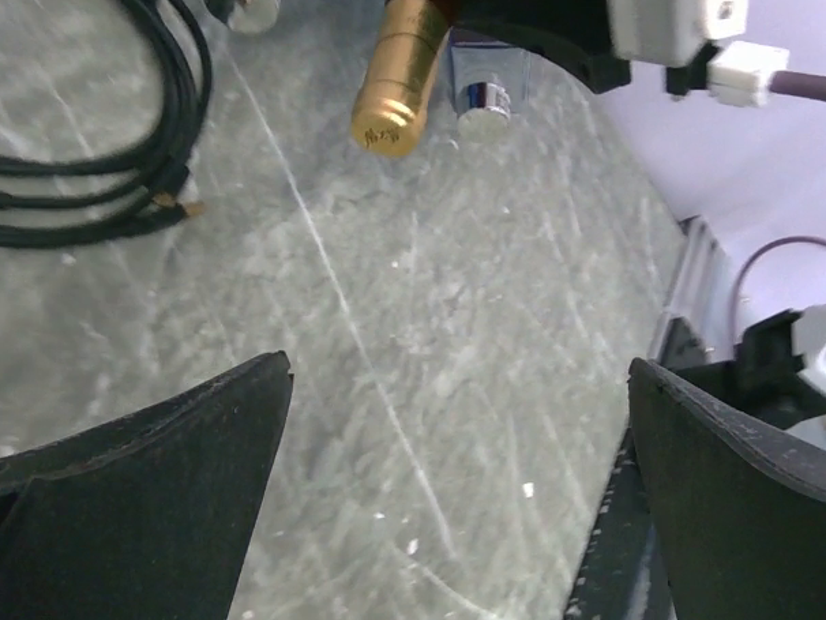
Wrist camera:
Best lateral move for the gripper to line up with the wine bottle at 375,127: left.
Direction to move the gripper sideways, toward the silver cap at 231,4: left.
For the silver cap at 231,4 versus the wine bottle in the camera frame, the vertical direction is up.
